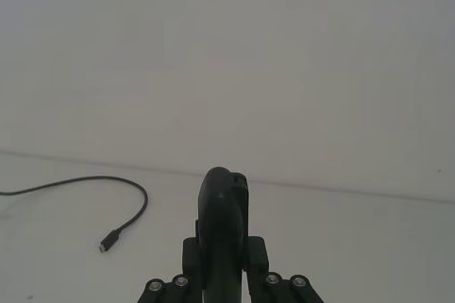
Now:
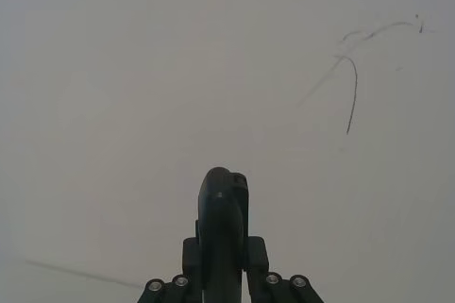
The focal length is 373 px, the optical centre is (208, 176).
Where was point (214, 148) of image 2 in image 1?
out of view
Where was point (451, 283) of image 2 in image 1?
[393, 132]
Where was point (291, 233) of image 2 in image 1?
[239, 87]
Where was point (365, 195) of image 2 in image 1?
[321, 40]
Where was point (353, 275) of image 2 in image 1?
[301, 130]
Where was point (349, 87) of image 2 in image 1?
out of view
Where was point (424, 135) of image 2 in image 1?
out of view
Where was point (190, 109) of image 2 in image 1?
out of view
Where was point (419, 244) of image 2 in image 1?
[369, 93]
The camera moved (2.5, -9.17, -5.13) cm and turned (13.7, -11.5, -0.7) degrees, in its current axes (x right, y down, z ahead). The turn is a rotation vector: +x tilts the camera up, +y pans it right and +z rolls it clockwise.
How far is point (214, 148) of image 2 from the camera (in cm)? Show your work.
In image 1: out of view, so can't triangulate
Estimated depth ≈ 61.5 cm
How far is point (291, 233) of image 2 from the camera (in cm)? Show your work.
In image 1: (239, 87)
Lens distortion: small
Corrected for the turn = (239, 87) rotated by (-13.7, 11.5, 0.7) degrees = (316, 177)
Disparity in y = 177 - 233 = -56 px
Pixels from centre = 177 - 176 = 1 px
Depth = (focal length * move down - pixels from centre * move ahead) / disparity = (373 * (-9.17) - 1 * (-5.13)) / (-56) = (-3420.41 - (-5.13)) / (-56) = -3415.28 / (-56) = 61.0 cm
